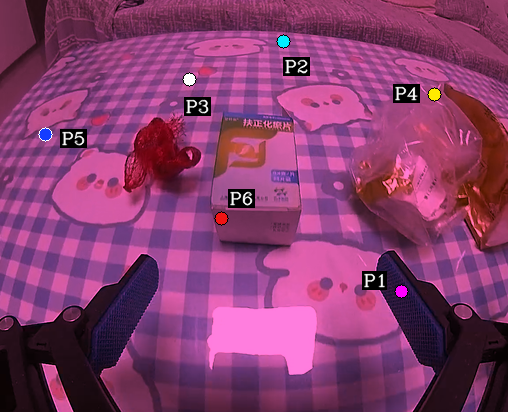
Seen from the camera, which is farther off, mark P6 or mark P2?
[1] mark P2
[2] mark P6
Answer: 1
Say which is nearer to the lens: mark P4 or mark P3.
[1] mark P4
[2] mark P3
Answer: 1
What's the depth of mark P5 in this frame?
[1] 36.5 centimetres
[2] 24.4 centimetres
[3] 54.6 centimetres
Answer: 2
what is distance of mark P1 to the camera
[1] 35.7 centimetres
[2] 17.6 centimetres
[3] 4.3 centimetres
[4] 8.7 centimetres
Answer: 4
